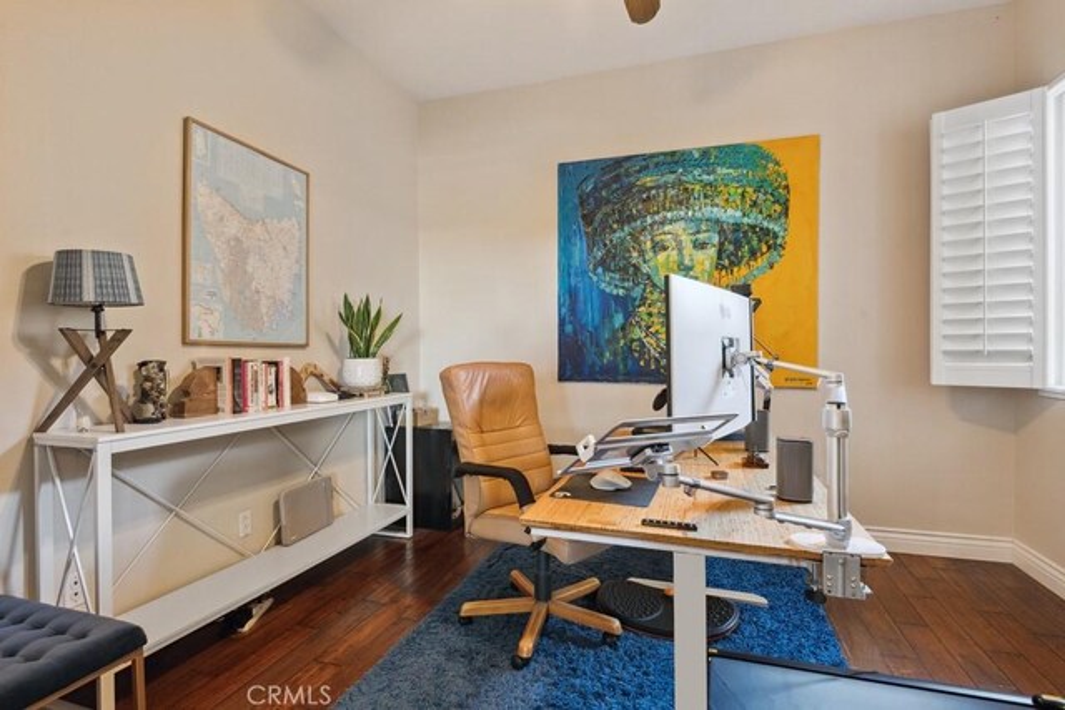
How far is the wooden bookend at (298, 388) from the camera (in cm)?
248.6
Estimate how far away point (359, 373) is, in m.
2.738
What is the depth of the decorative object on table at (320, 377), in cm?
266.5
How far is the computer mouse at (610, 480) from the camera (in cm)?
159.1
